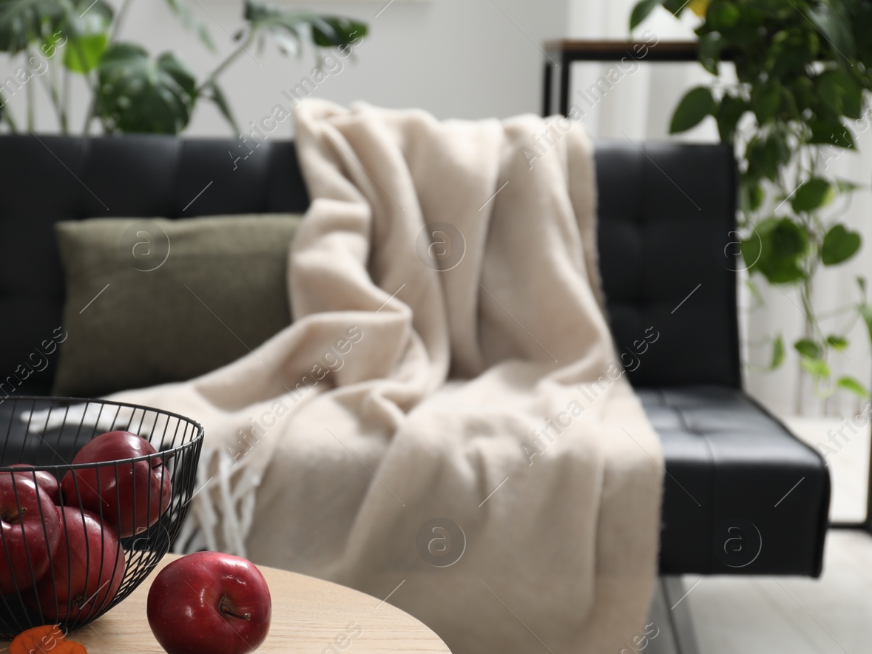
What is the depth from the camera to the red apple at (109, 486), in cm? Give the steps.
Opposite edges: (76, 454), (167, 507)
Real size across the line of sight ≈ 6.8 cm
Size in the image = sqrt((167 - 76)^2 + (507 - 454)^2) = 105 px
Focal length ≈ 1050 px
Depth = focal length * real size / size in the image = 1050 * 6.8 / 105 = 68.0 cm
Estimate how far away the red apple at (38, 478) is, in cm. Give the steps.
Opposite edges: (11, 465), (61, 503)
Real size across the line of sight ≈ 4.0 cm
Size in the image = sqrt((61 - 11)^2 + (503 - 465)^2) = 63 px
Depth = focal length * real size / size in the image = 1050 * 4.0 / 63 = 66.7 cm
